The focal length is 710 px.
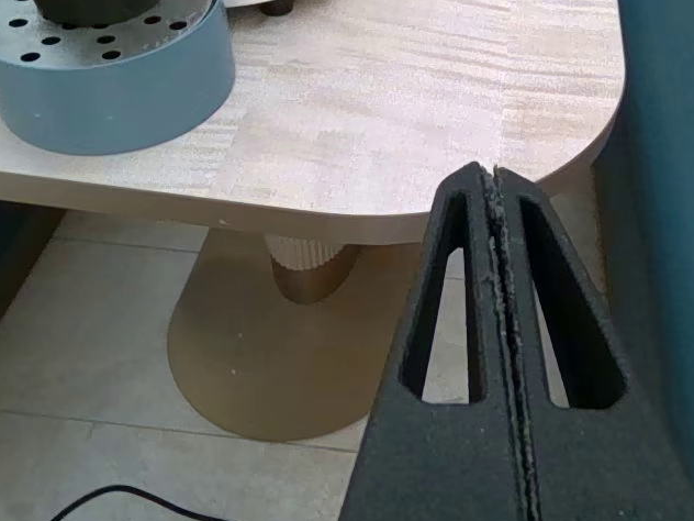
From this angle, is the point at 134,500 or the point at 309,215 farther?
the point at 134,500

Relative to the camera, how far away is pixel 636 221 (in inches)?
30.91

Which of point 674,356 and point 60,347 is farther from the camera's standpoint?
point 60,347

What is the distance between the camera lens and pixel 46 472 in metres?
1.014

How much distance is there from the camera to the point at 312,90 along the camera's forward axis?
37.9 centimetres

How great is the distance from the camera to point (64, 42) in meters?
0.329

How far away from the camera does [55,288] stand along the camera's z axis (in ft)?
3.961

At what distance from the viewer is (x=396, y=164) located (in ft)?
1.115

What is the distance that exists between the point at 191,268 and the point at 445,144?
3.044ft

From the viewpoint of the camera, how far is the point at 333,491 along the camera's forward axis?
3.188ft

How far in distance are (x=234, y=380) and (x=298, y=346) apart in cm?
10.5

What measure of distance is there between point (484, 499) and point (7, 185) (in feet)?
1.085

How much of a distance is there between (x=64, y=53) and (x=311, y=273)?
80.8 cm

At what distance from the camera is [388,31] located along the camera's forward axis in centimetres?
41.3

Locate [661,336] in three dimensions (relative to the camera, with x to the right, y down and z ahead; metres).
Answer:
(0.309, 0.076, 0.668)

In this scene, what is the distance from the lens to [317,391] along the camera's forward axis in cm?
105.8

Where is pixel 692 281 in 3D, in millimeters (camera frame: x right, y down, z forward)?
(339, 22, 663)

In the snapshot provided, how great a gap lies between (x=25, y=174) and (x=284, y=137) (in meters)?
0.119

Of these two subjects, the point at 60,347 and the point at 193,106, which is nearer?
the point at 193,106

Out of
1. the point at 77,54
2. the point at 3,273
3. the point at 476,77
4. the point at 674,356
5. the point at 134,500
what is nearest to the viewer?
the point at 77,54

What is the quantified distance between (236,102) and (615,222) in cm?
66.2

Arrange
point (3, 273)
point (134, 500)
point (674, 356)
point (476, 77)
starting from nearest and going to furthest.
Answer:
point (476, 77)
point (674, 356)
point (134, 500)
point (3, 273)

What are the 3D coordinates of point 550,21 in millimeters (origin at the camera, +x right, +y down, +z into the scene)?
(125, -147, 418)
